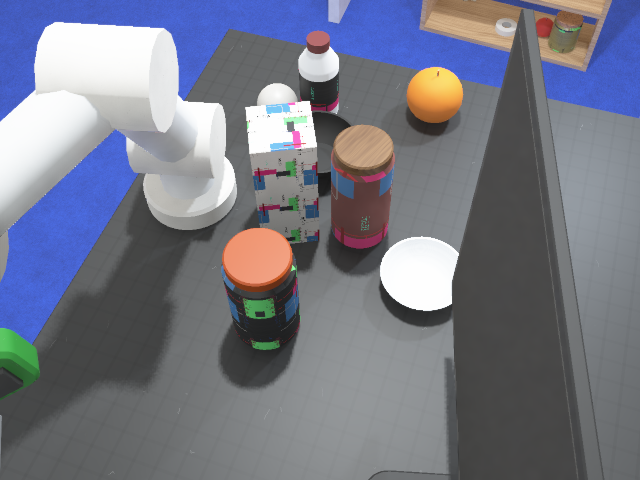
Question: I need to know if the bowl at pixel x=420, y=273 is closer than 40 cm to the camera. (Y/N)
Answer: N.

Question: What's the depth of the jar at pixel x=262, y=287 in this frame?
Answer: Approximately 71.5 cm.

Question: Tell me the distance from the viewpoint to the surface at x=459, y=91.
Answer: Roughly 97.9 cm from the viewpoint.

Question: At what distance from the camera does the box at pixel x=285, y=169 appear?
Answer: Looks like 79.1 cm.

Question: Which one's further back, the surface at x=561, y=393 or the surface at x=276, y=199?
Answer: The surface at x=276, y=199 lies farther out.

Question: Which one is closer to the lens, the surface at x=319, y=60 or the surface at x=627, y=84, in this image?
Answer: The surface at x=319, y=60 is the nearer one.

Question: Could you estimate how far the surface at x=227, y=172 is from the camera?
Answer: Approximately 93.1 cm.

